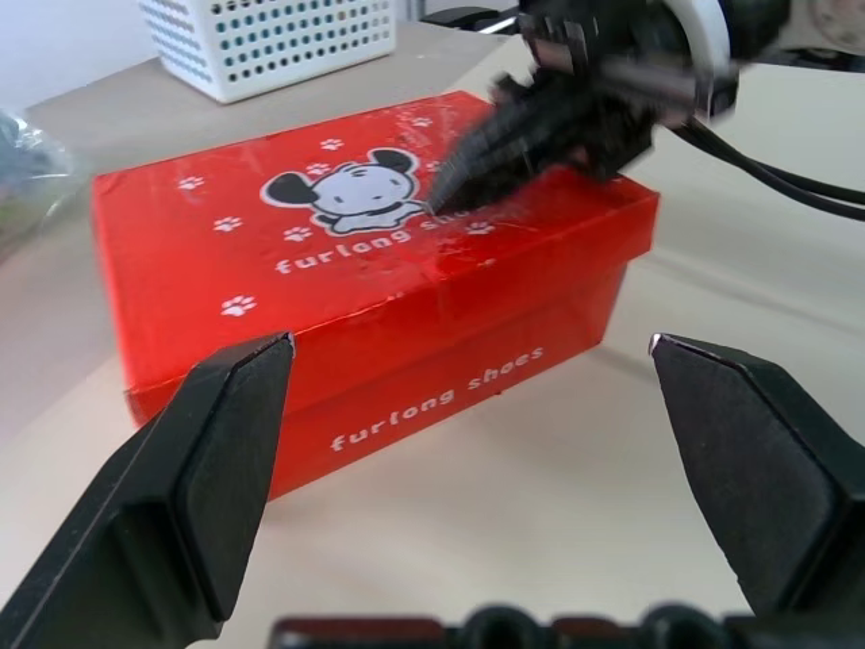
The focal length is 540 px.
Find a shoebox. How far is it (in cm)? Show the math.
Pixel: (299, 230)
Edge pixels: (121, 351), (653, 225)
Size in the image = sqrt((653 - 121)**2 + (351 - 225)**2) = 547 px
Real size ~ 20.1 cm
Depth = focal length * real size / size in the image = 540 * 20.1 / 547 = 19.8 cm
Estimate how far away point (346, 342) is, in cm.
17.5
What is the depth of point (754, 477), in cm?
7.3
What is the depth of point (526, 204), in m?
0.212
